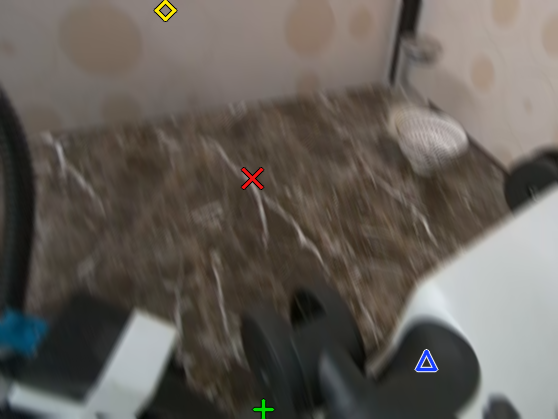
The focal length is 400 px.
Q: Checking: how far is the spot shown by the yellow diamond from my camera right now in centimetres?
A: 66.8cm
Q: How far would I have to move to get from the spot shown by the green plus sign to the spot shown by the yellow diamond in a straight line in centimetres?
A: 68.0cm
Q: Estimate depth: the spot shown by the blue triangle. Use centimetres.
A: 16.4cm
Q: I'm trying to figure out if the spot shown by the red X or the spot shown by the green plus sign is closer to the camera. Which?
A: the spot shown by the green plus sign
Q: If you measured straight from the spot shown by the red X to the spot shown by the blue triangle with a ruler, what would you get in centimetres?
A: 45.6cm
